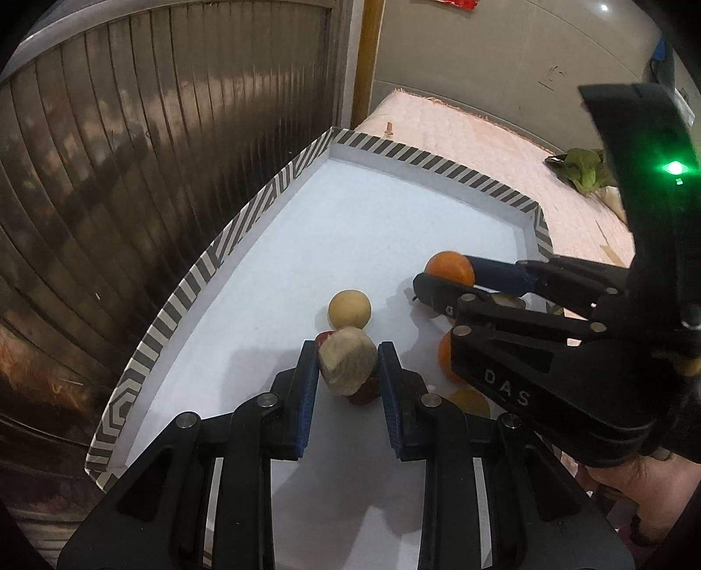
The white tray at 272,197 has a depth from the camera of 184 mm.
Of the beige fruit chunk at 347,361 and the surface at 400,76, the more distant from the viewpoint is the surface at 400,76.
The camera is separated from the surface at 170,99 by 166 mm.
